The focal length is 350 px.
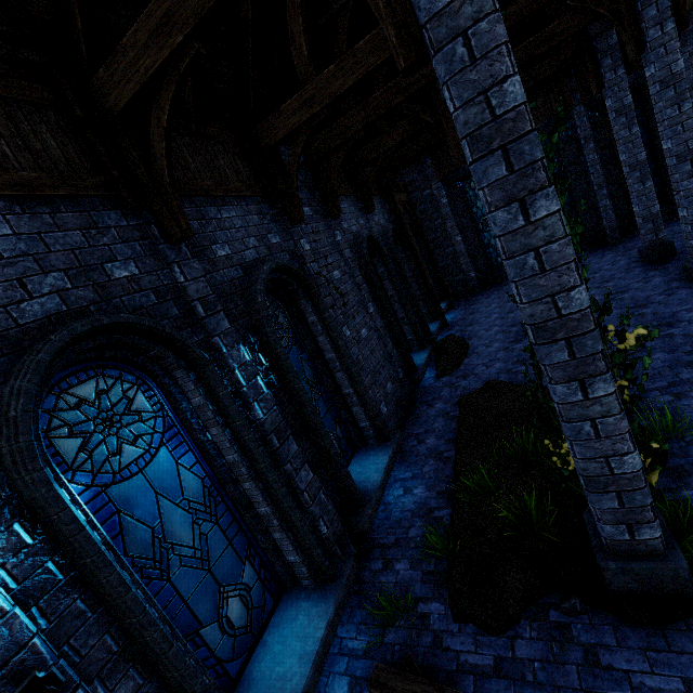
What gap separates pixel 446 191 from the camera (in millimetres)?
16891

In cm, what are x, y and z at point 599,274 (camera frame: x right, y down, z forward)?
(906, -258, 1241)

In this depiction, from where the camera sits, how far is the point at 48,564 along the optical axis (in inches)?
97.3

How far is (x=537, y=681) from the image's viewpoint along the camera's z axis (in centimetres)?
324

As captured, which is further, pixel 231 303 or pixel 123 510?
pixel 231 303

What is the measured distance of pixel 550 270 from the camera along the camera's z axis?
272 centimetres

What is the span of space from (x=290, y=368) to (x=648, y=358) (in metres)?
3.97

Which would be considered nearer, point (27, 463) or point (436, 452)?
point (27, 463)

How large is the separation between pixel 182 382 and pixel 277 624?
3.16 meters

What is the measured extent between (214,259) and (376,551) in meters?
5.04

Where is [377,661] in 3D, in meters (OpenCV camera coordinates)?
(0.36, 3.64, 4.01)

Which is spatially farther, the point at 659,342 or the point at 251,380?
the point at 659,342

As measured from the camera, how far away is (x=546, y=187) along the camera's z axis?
8.38 ft

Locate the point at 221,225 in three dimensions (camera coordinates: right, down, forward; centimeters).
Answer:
(-184, -177, 509)

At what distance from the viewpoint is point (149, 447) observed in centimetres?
369

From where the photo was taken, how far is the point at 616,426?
2980 mm

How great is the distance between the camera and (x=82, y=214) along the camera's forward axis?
11.2 feet

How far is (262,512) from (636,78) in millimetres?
19444

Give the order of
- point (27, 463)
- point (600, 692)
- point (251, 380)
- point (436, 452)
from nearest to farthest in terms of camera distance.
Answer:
point (27, 463)
point (600, 692)
point (251, 380)
point (436, 452)

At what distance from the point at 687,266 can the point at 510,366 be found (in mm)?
5048

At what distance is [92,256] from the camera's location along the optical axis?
3.38m

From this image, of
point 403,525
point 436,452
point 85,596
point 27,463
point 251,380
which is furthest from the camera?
point 436,452

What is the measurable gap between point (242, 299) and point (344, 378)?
2.62 m
